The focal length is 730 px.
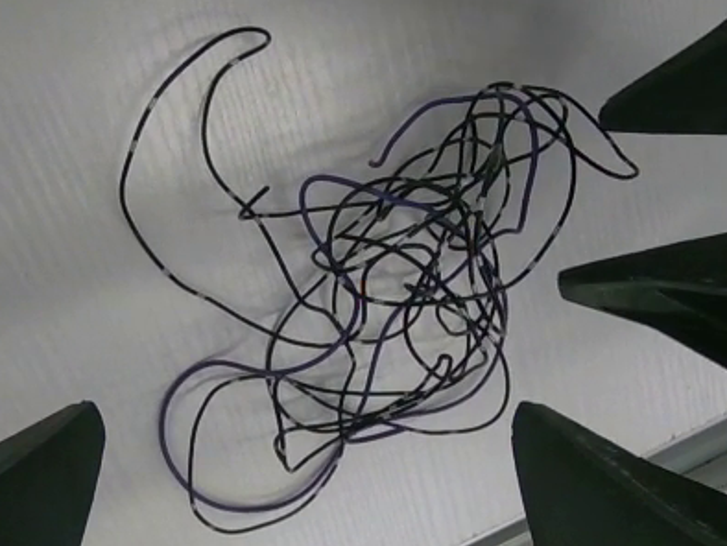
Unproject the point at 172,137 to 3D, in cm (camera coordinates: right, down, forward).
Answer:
(-5.9, -4.1, 21.9)

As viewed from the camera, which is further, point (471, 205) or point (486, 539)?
point (486, 539)

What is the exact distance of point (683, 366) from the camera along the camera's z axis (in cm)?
31.8

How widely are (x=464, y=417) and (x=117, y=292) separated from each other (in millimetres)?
140

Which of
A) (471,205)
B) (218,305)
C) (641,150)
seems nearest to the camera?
(218,305)

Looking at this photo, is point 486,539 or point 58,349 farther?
point 486,539

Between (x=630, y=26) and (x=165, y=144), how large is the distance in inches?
6.70

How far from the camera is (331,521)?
0.269 meters

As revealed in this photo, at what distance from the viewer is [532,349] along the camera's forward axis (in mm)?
285

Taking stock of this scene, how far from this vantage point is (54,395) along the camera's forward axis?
0.724 ft

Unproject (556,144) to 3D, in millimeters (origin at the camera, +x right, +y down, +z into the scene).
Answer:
(68, -45, 270)

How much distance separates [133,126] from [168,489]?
0.122 meters

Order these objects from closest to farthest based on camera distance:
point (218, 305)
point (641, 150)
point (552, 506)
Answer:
point (552, 506), point (218, 305), point (641, 150)

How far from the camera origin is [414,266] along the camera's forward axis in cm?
25.8

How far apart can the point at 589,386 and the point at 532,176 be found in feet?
0.304

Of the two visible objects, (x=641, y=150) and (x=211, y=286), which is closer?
(x=211, y=286)

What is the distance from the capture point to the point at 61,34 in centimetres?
20.3

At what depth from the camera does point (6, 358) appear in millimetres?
213

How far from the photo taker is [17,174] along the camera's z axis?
0.205m

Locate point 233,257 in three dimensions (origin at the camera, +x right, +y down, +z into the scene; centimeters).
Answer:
(-4.4, -0.5, 23.4)

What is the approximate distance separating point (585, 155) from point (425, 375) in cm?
10.0

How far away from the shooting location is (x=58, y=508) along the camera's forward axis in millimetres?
117

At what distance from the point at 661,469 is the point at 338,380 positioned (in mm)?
161
